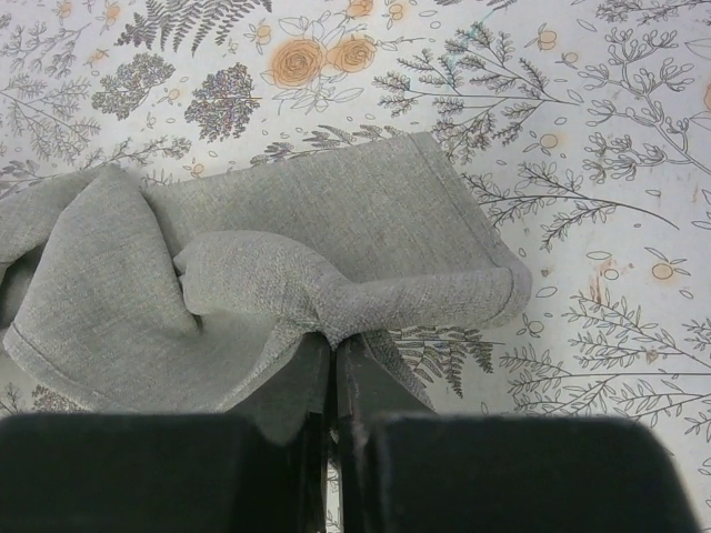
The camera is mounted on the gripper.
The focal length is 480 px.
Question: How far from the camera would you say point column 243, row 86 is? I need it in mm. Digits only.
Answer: 339

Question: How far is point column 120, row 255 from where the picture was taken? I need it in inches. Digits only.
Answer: 9.9

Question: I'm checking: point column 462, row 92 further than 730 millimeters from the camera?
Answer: no

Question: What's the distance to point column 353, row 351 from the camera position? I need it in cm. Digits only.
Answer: 11.2

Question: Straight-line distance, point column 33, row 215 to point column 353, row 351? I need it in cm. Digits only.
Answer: 26.6

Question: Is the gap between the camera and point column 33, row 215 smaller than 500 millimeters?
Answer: yes

